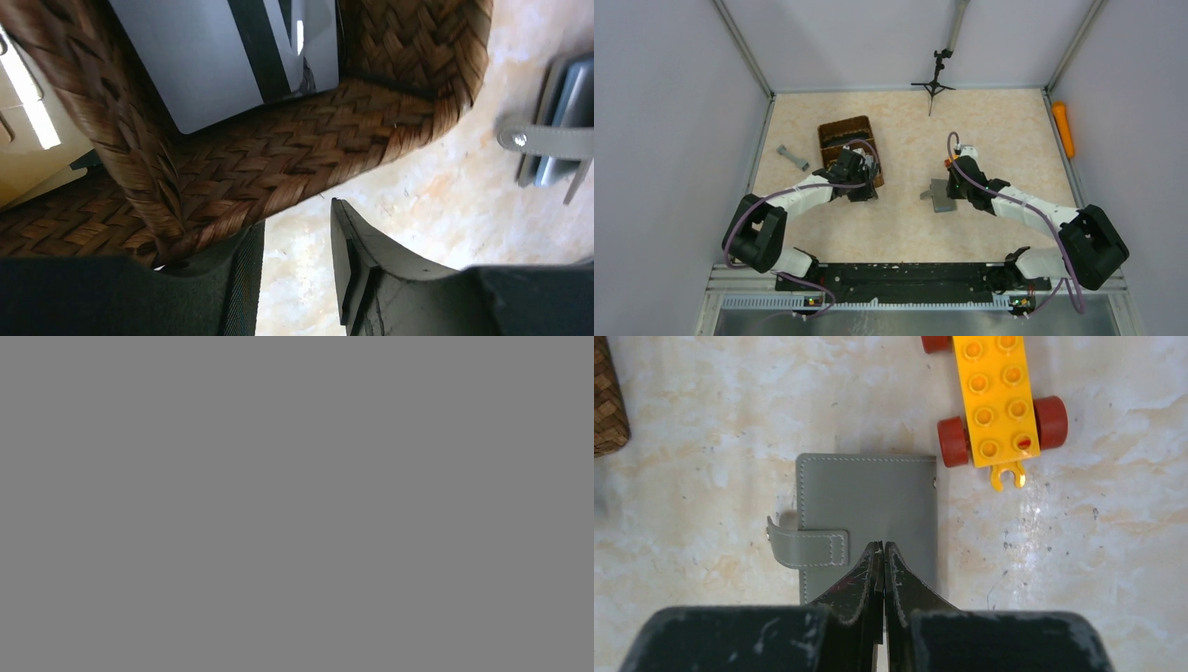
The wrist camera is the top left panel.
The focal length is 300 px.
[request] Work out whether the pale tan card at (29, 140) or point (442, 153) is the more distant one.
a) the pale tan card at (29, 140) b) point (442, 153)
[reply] b) point (442, 153)
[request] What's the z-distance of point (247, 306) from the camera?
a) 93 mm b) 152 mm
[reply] a) 93 mm
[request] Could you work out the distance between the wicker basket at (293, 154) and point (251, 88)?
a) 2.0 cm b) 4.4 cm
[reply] b) 4.4 cm
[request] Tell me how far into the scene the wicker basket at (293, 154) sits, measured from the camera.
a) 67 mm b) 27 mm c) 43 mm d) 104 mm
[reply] d) 104 mm
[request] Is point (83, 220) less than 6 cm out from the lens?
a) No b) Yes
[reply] a) No
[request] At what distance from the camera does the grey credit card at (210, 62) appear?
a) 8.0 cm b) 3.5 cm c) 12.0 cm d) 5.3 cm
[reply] c) 12.0 cm
